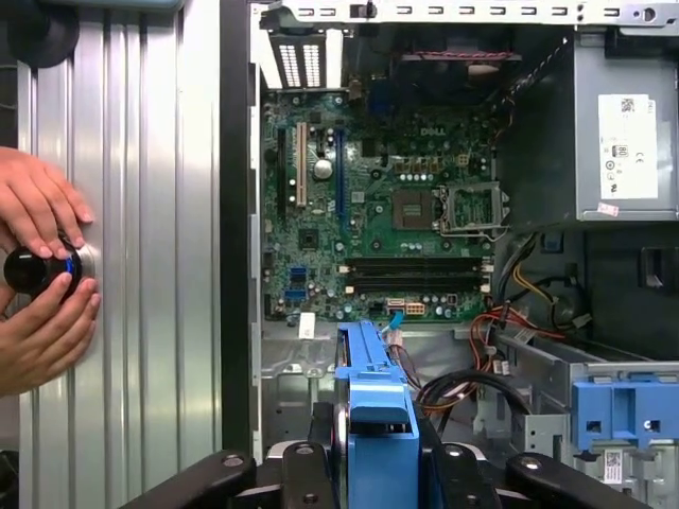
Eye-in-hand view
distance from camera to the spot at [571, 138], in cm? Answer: approximately 31.4 cm
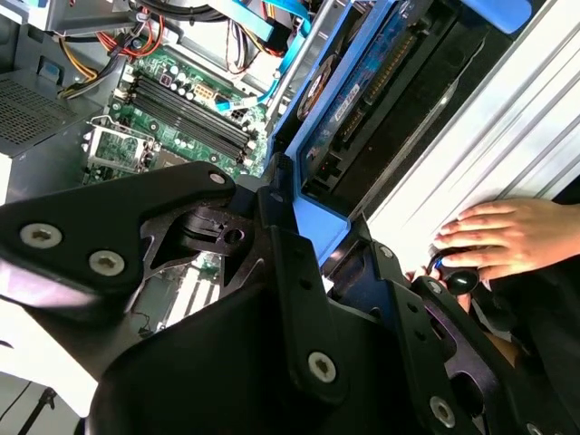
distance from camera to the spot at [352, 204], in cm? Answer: approximately 14.0 cm
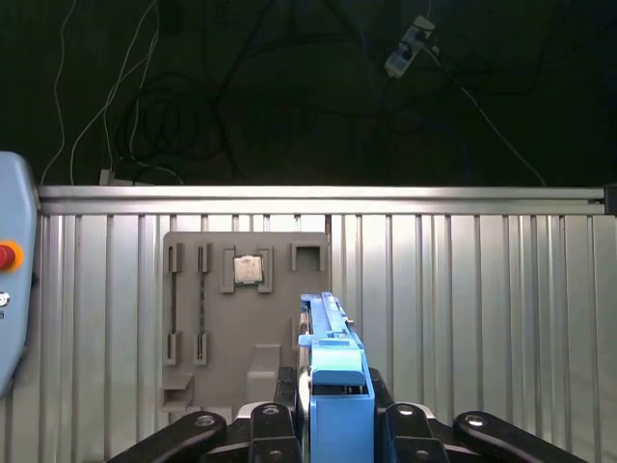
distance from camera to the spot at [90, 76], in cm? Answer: approximately 132.9 cm
